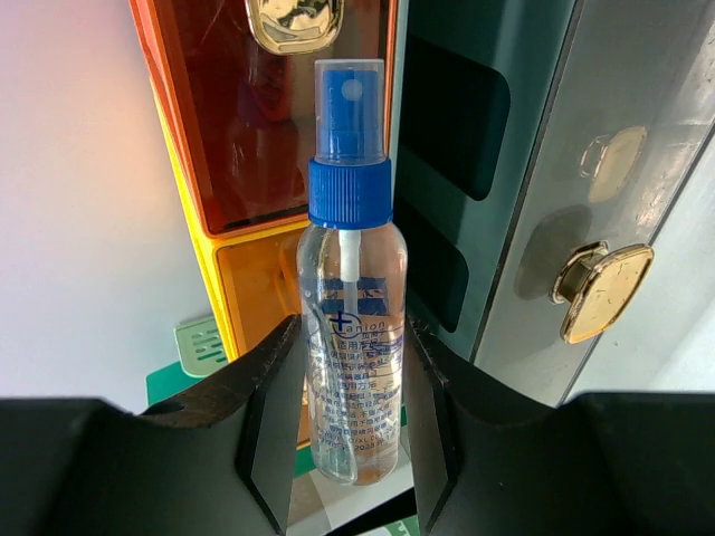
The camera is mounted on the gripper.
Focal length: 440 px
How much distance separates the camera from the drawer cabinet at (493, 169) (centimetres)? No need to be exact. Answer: Approximately 23 centimetres
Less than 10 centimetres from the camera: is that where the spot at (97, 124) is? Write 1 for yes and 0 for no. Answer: 0
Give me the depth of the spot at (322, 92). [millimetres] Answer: Approximately 107 millimetres
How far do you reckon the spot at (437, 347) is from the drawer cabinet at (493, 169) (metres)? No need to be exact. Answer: Approximately 0.15 metres
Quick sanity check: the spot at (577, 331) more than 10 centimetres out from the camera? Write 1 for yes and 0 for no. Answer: 1
